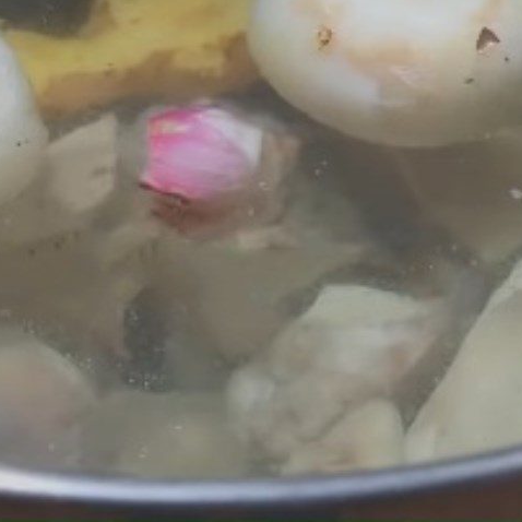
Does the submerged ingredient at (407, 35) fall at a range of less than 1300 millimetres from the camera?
yes
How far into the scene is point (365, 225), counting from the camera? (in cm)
It's about 57 centimetres away.
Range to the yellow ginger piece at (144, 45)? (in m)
Looks like 0.61 metres.
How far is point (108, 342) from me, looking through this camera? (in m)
It's 0.54 metres away.
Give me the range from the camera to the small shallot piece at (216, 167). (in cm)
Its depth is about 56 centimetres.
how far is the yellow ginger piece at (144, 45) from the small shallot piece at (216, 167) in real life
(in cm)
Roughly 6 centimetres in a straight line.
